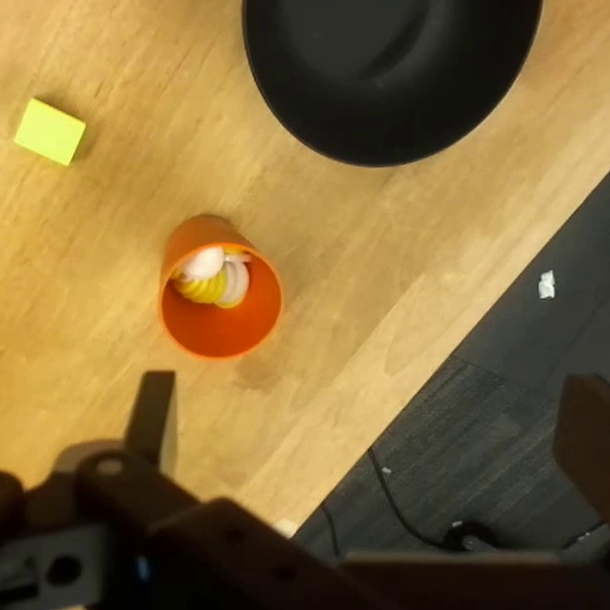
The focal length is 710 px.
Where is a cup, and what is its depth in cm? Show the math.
Position in the image: (228, 333)
Endpoints: (167, 332), (256, 250)
Apparent size = √((256 - 167)² + (332 - 250)²) = 121 px
True size ≈ 8.2 cm
Distance from the camera = focal length · true size / apparent size = 710 · 8.2 / 121 = 48.1 cm
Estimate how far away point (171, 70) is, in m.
0.445
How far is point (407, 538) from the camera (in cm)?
170.7
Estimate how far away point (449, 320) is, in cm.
56.3
